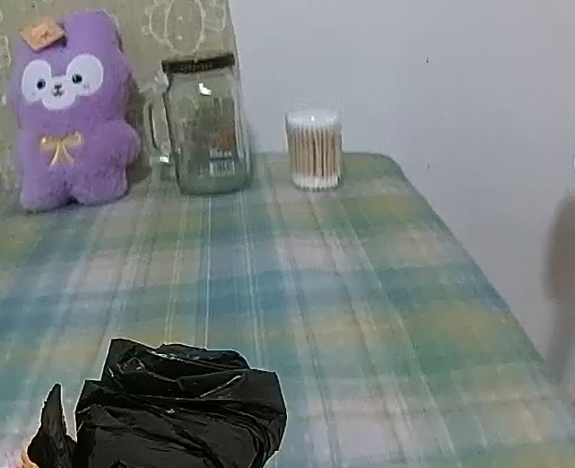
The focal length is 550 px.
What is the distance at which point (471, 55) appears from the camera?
647mm

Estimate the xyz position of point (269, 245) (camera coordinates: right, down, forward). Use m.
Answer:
(-0.014, 0.009, 0.446)

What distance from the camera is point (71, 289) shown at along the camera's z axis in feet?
1.29

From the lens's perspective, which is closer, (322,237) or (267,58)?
(322,237)

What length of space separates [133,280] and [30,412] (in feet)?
0.49

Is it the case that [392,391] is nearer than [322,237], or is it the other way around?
[392,391]

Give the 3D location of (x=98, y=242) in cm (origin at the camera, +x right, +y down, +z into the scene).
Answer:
(-16.7, 0.5, 47.2)

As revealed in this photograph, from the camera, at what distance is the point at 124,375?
0.11 metres

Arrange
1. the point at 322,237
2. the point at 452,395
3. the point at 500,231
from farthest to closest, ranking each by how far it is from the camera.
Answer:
the point at 500,231 → the point at 322,237 → the point at 452,395

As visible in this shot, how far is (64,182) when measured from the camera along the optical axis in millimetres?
543

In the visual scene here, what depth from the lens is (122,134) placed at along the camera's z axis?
56.1cm

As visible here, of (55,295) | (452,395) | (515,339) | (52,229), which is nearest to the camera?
(452,395)

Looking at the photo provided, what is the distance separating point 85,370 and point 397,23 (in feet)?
1.74

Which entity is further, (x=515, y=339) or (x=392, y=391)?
(x=515, y=339)

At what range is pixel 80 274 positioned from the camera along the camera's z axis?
1.368 feet

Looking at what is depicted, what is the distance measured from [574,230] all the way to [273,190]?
19.20 inches

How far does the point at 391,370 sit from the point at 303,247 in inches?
6.33

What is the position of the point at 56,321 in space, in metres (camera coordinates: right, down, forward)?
(-0.159, 0.058, 0.355)

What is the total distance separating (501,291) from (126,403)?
2.509ft

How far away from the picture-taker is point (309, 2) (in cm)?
60.6

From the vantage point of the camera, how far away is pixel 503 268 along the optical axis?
2.521 feet

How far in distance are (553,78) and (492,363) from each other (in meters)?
0.52

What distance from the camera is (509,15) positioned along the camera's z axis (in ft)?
2.07
